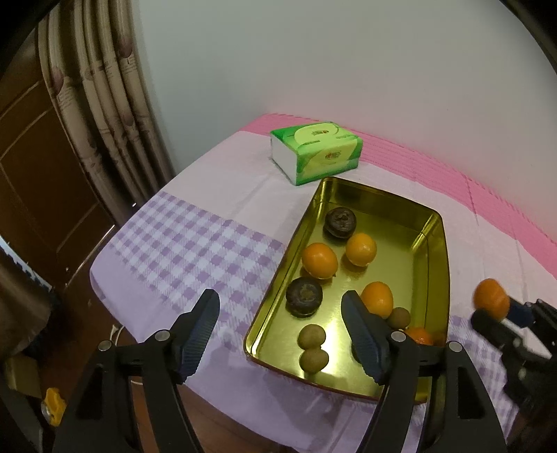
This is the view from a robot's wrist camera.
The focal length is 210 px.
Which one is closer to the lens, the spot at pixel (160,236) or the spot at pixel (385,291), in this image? spot at pixel (385,291)
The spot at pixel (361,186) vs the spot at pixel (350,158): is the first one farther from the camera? No
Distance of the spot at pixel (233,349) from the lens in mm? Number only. 194
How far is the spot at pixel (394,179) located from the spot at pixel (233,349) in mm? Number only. 383
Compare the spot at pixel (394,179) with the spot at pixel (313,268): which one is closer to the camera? spot at pixel (313,268)
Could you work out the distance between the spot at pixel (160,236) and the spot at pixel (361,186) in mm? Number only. 298
